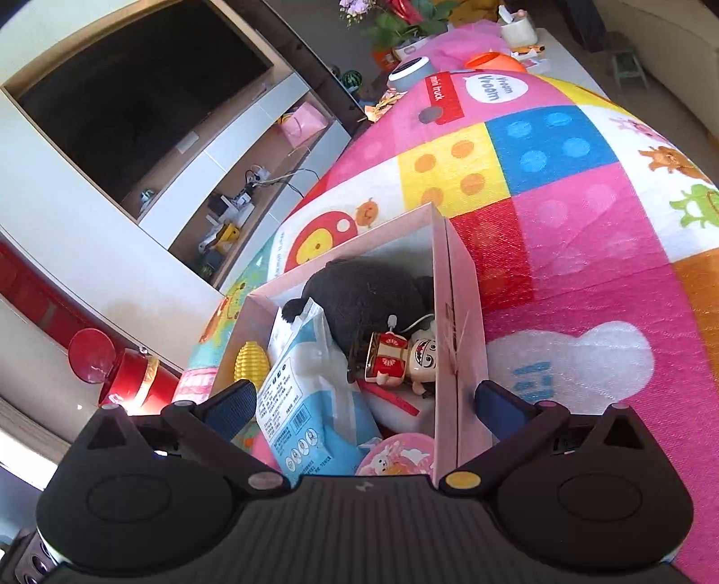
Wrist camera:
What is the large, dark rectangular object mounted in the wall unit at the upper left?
It is a flat-screen television.
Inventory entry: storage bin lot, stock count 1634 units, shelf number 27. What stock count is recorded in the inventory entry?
1634 units
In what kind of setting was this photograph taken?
An indoor living area
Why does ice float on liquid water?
Ice floats because it is less dense than liquid water.
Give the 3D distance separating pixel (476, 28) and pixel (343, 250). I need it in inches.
approx. 29.8 inches
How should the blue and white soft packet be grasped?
Gently, without squeezing or tearing it
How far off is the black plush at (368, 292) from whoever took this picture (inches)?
approx. 7.9 inches
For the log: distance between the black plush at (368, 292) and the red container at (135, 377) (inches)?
approx. 37.6 inches
